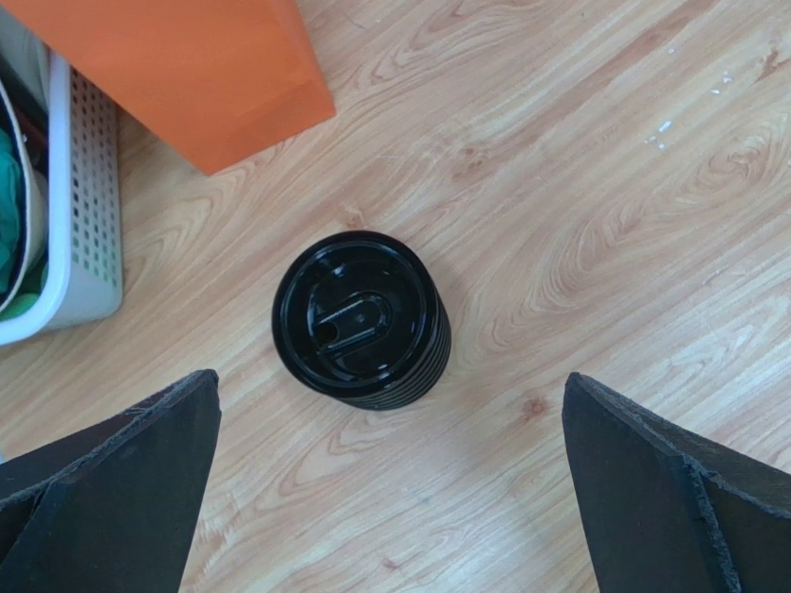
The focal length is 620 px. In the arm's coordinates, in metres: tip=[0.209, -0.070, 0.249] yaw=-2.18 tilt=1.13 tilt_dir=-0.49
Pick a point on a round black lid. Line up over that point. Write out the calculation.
Round black lid: at (359, 317)
Going straight down, the gripper lands at: (491, 435)
Error right in the picture ≈ -0.063 m
Error up in the picture ≈ 0.061 m
Picture right, in the arm's axes = (cos(yaw), sin(yaw)) = (cos(-2.18), sin(-2.18)) = (-0.572, -0.820)
Picture up, in the arm's axes = (-sin(yaw), cos(yaw)) = (0.820, -0.572)
Move = error right · picture right + error up · picture up = -0.063 · (-0.572, -0.820) + 0.061 · (0.820, -0.572) = (0.086, 0.017) m
Target = tip + move = (0.209, -0.070) + (0.086, 0.017) = (0.295, -0.053) m
Length of the move = √(0.086² + 0.017²) = 0.088 m
Already lined up (within 0.02 m)? 0.088 ≥ 0.02, so no
